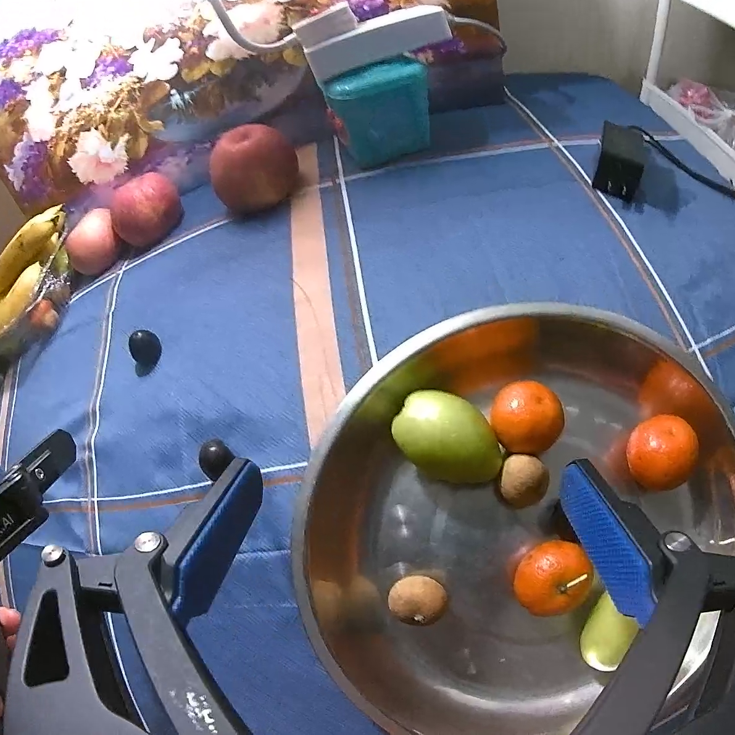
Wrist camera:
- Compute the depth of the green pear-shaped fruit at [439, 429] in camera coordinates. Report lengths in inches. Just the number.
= 6.3
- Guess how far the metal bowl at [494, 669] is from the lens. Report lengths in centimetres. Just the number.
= 13.6
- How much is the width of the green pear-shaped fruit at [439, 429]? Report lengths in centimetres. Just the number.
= 5.3
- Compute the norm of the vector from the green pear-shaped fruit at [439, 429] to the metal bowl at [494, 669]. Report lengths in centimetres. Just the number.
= 12.9
